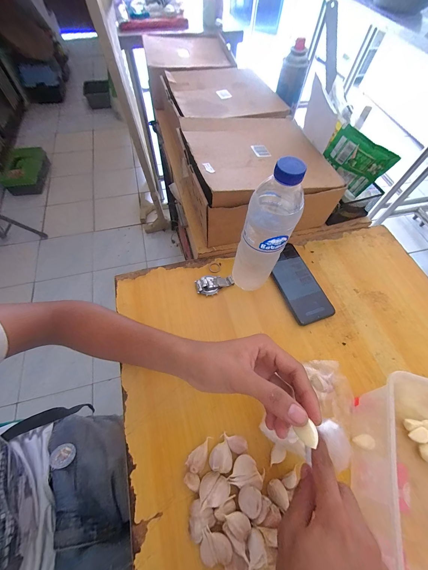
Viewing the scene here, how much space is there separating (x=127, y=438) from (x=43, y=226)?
1590mm

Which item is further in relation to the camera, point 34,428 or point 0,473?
point 34,428

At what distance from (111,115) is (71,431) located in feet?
8.762

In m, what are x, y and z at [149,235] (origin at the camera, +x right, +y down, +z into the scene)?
(-0.402, -0.311, 1.398)

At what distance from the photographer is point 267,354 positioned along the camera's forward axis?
23.3cm

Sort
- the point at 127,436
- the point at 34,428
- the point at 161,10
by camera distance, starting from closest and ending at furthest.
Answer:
the point at 127,436
the point at 34,428
the point at 161,10

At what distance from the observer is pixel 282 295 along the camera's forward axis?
0.410 m

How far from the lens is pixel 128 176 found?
1.685 metres

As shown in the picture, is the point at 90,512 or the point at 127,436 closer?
the point at 127,436

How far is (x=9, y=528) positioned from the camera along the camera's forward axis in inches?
10.85

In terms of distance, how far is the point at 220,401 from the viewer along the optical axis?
31.9 centimetres

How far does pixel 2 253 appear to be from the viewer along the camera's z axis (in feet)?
4.324

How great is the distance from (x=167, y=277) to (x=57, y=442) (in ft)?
1.173

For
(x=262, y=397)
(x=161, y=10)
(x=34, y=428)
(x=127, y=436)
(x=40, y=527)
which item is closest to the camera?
(x=262, y=397)

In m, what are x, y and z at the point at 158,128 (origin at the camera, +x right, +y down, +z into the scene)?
(-0.180, -0.505, 0.725)

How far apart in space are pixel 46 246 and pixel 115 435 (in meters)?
1.345

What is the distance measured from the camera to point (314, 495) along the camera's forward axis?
0.201 m

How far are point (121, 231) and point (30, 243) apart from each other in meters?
0.525

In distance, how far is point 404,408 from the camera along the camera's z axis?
32.3cm

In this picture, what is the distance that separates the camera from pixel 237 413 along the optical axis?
12.23 inches

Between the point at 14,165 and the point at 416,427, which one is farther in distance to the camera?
the point at 14,165

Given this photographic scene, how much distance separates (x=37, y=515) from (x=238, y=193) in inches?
22.88

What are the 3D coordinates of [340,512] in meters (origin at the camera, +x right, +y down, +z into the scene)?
(0.102, 0.182, 0.180)
